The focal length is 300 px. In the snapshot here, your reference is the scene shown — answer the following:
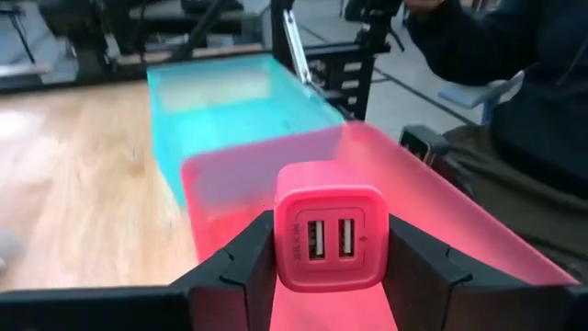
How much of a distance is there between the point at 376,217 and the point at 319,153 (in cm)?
21.5

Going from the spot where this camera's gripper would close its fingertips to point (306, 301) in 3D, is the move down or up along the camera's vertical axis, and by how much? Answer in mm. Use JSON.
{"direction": "down", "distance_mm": 78}

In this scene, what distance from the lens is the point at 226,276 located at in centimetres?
6.2

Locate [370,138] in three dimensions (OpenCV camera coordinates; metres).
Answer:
(0.073, -0.030, 0.293)

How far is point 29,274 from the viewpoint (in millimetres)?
233

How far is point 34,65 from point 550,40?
36.73 inches

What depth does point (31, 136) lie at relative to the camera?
1.291 ft

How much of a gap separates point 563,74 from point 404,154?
43.4cm

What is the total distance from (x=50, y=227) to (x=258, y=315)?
295 mm

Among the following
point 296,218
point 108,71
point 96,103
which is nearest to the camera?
point 296,218

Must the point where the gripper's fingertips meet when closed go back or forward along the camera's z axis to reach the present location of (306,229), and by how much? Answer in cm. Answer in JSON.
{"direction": "back", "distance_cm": 2.5}

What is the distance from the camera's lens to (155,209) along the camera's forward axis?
0.29m

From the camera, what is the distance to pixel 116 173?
33.6 centimetres

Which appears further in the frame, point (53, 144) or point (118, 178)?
point (53, 144)

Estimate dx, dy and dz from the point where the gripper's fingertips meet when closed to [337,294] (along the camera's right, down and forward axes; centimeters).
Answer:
(2.1, 7.5, 11.3)

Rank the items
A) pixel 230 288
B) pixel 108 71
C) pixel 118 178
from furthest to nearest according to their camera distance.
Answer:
1. pixel 108 71
2. pixel 118 178
3. pixel 230 288

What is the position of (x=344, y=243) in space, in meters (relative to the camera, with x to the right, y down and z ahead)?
(0.014, 0.022, 0.087)

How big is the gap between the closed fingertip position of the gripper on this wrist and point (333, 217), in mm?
25

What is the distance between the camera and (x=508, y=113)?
1.893ft

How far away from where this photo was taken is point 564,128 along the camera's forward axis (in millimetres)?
484

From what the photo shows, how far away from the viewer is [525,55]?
1.905 feet

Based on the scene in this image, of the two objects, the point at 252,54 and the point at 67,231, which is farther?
the point at 252,54

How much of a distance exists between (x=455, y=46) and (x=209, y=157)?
564 mm

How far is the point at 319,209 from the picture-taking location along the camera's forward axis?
3.31 inches

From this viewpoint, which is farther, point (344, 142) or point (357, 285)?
point (344, 142)

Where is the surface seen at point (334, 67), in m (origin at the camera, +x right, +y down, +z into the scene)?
(0.090, -0.236, 0.694)

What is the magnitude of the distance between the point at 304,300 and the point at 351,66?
1.999ft
